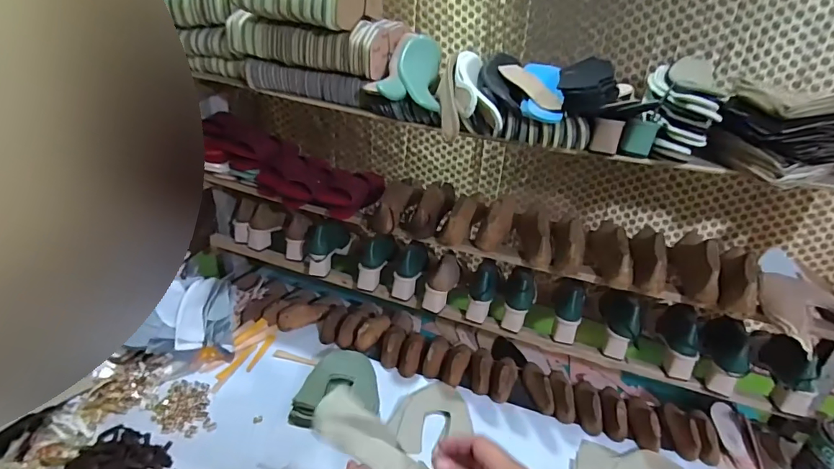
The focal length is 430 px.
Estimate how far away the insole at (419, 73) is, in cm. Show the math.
Edges: (420, 34), (418, 105)
Actual span ≈ 14.2 cm
Span in the image = √((420 − 418)² + (105 − 34)²) = 71 px
Distance = focal length × actual span ÷ span in the image = 430 × 14.2 ÷ 71 = 86.0 cm
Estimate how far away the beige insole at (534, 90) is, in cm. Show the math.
Edges: (505, 65), (560, 110)
Actual span ≈ 13.0 cm
Span in the image = √((560 − 505)² + (110 − 65)²) = 71 px
Distance = focal length × actual span ÷ span in the image = 430 × 13.0 ÷ 71 = 78.7 cm
